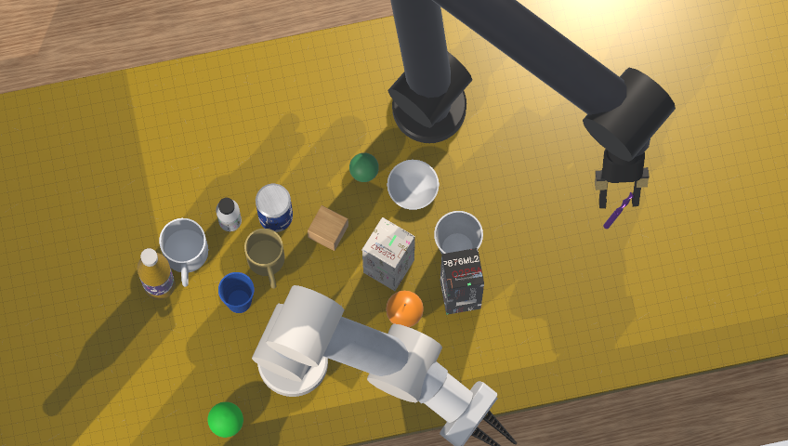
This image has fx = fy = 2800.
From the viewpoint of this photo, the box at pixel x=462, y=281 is 5.11 metres away.
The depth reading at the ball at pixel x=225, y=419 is 5.20 metres.
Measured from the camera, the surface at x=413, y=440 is 6.02 metres away.
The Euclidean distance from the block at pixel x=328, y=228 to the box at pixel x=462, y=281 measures 0.33 metres.
